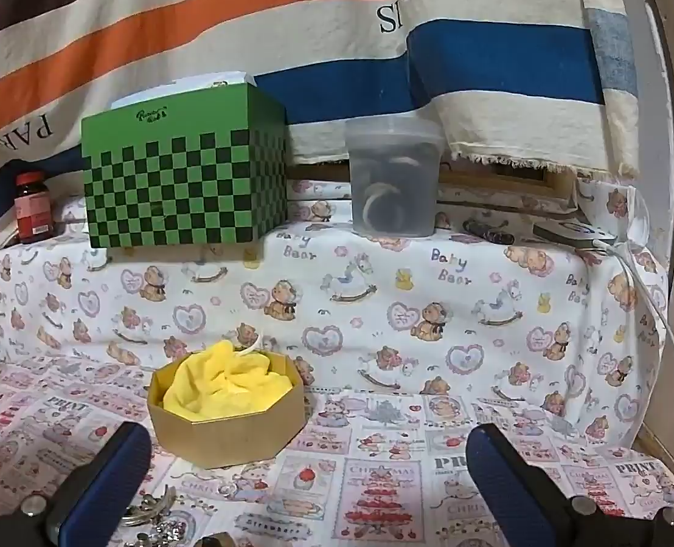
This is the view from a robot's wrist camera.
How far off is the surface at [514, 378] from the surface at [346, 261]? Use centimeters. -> 19.7 cm
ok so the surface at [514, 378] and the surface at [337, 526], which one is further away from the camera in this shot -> the surface at [514, 378]
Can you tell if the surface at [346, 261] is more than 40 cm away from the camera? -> no
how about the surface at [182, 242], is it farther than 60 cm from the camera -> no
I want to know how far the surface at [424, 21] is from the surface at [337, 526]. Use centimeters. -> 36.2 cm
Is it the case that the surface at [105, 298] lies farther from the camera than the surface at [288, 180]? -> no
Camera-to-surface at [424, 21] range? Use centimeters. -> 24.4 cm
